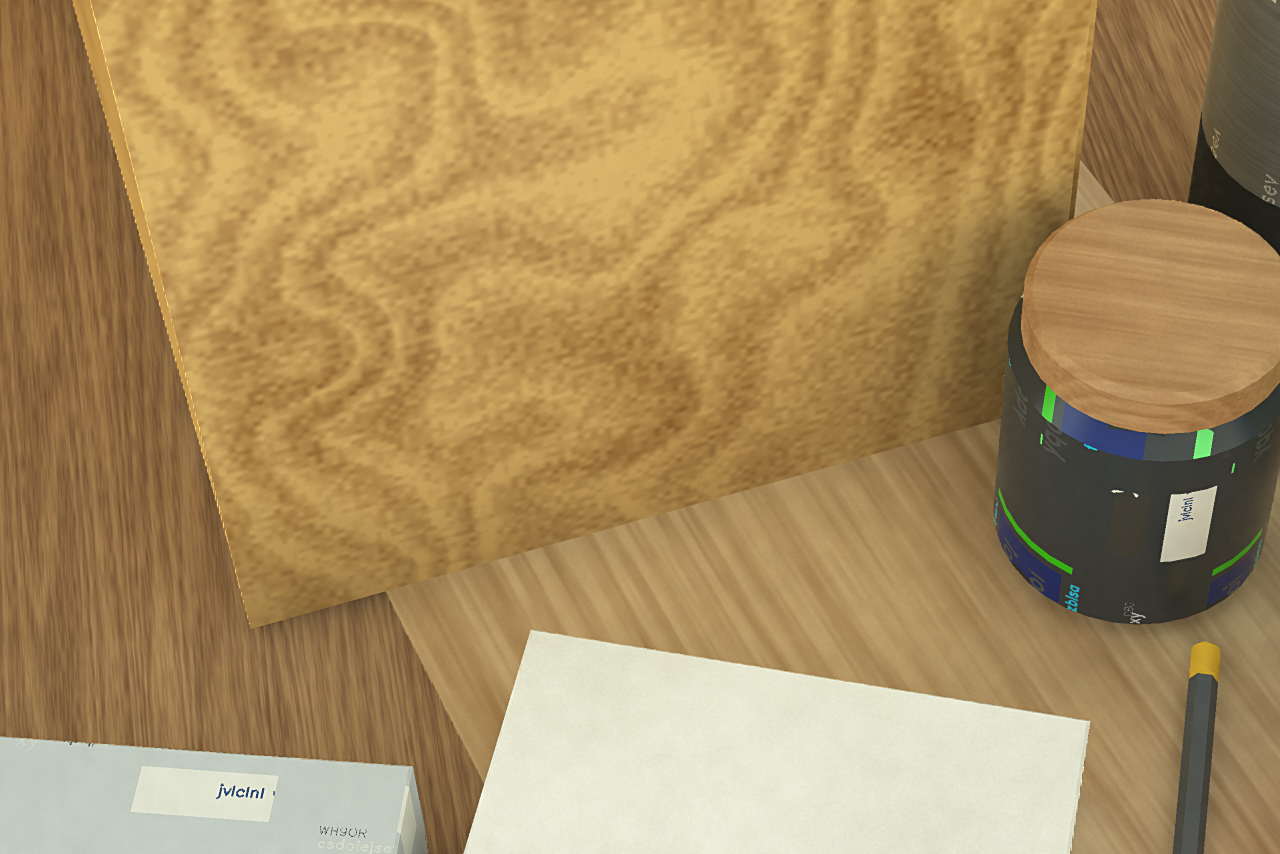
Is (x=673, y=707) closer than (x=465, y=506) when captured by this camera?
Yes

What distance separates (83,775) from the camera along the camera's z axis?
0.701 m

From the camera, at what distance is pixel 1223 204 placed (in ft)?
2.682

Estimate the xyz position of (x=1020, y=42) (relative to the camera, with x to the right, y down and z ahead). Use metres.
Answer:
(0.090, -0.091, 0.694)

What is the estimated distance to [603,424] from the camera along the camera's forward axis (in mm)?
753

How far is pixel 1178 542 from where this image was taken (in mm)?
727

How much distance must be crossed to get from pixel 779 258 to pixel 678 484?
0.276 feet

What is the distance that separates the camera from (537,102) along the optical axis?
0.659 meters

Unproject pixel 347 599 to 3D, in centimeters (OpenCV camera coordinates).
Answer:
(-7.7, 4.6, 77.5)

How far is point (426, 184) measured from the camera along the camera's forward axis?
0.668 m

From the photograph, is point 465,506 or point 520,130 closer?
point 520,130

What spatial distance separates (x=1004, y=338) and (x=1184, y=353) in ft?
0.294

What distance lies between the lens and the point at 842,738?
2.309 ft

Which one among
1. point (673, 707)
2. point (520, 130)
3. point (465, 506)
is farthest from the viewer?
point (465, 506)

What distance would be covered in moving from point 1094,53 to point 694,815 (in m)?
0.316

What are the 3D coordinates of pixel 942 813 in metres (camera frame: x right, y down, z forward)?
(0.071, 0.091, 0.690)

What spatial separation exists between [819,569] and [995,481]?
0.056 meters

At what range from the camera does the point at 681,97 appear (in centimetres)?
67.2

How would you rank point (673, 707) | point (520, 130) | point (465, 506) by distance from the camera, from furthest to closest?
point (465, 506), point (673, 707), point (520, 130)

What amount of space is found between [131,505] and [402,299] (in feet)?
0.478

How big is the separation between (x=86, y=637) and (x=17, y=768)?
0.251ft

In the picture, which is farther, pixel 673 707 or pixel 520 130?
pixel 673 707

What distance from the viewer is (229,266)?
0.668 meters
